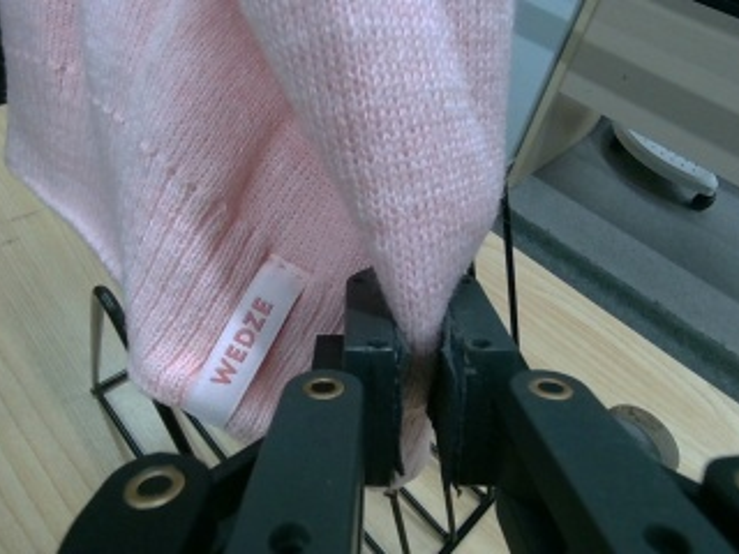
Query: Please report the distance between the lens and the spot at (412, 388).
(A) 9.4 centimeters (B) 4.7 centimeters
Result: (A)
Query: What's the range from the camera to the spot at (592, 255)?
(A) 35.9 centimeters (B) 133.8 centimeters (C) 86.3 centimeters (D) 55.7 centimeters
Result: (B)
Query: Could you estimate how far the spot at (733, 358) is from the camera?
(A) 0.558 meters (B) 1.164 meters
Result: (B)
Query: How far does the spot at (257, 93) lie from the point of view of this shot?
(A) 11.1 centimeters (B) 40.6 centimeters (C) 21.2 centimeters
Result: (A)
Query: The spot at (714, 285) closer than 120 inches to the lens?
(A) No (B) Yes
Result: (B)
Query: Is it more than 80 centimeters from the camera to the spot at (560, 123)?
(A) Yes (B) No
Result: (A)
